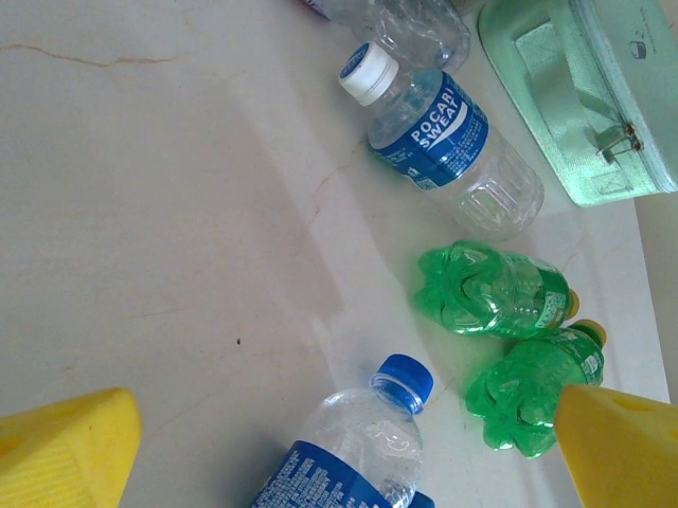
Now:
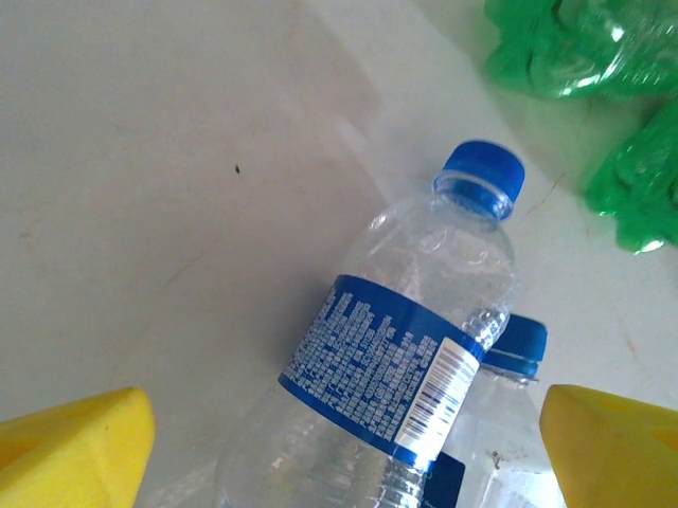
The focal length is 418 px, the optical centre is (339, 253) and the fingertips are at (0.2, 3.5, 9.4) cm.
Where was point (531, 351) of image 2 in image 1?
out of view
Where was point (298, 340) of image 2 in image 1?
[259, 491]
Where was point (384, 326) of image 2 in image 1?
[336, 490]
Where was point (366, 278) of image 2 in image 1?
[324, 449]
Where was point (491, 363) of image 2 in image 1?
out of view
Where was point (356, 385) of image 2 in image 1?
out of view
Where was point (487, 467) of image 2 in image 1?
out of view
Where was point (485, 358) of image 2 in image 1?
out of view
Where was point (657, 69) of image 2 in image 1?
[514, 328]
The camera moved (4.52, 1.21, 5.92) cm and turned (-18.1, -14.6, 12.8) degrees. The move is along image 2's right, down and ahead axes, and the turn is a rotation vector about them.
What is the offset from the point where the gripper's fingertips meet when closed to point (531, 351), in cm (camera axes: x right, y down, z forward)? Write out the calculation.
Same point in image 1: out of view, so can't triangulate
Depth ~ 15.2 cm
Right of the camera = (x - centre x) * depth / focal length = (531 - 339) * 15.2 / 418 = 7.0 cm
Down from the camera = (y - centre y) * depth / focal length = (351 - 253) * 15.2 / 418 = 3.6 cm
Offset = (right, down, depth) - fingertips = (7.0, 3.6, 15.2) - (0.2, 3.5, 9.4) = (6.8, 0.1, 5.8) cm
Would the fingertips close on that exact spot? no
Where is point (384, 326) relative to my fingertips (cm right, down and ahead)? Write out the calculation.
Same point in image 1: (336, 490)
Lens distortion: small
Without the rotation = (336, 490) rotated by (18.1, 14.6, -12.8) degrees = (474, 328)
Disparity in x = 474 - 384 = 90 px
Pixels from centre = 474 - 339 = 135 px
Depth = (focal length * move right - pixels from centre * move ahead) / disparity = (418 * 4.52 - 135 * 5.92) / 90 = (1889.36 - 799.2) / 90 = 1090.16 / 90 = 12.1 cm
Right of the camera = (x - centre x) * depth / focal length = (384 - 339) * 12.1 / 418 = 1.3 cm
Down from the camera = (y - centre y) * depth / focal length = (326 - 253) * 12.1 / 418 = 2.1 cm
Offset = (right, down, depth) - fingertips = (1.3, 2.1, 12.1) - (0.2, 3.5, 9.4) = (1.1, -1.4, 2.7) cm
Would the fingertips close on that exact spot? no
